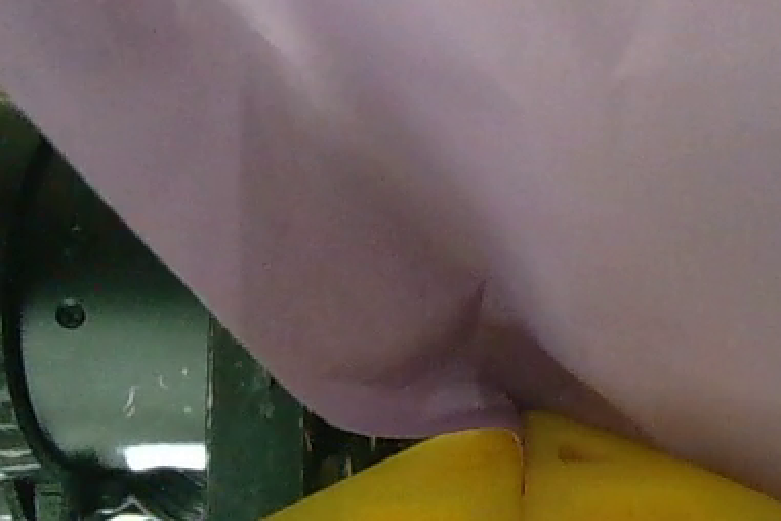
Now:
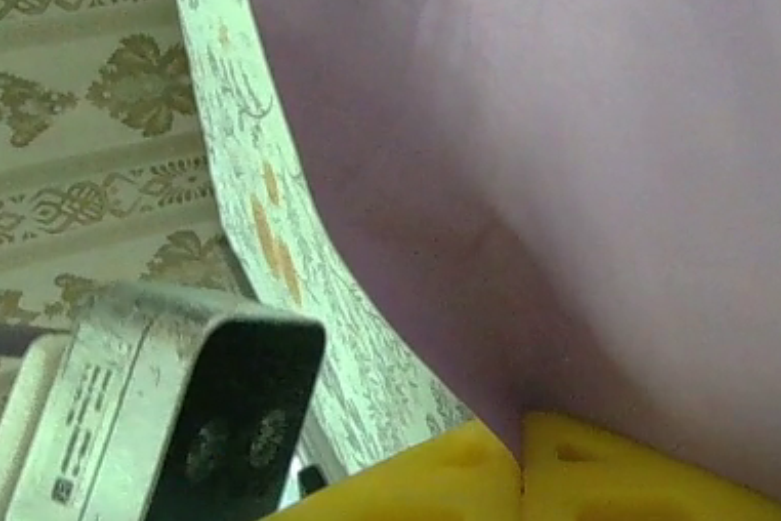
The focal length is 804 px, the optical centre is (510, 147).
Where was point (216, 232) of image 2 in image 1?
hidden
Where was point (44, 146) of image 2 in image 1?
out of view
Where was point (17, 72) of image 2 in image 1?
out of view
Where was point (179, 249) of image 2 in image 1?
out of view
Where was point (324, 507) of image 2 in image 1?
on the gripper
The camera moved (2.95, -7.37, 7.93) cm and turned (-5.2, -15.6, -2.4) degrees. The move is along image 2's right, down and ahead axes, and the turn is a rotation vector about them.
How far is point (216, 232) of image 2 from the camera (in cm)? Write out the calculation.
Same point in image 1: hidden, so can't triangulate
Depth ≈ 57.0 cm
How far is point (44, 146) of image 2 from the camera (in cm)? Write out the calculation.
Same point in image 1: out of view, so can't triangulate
Depth ≈ 49.3 cm
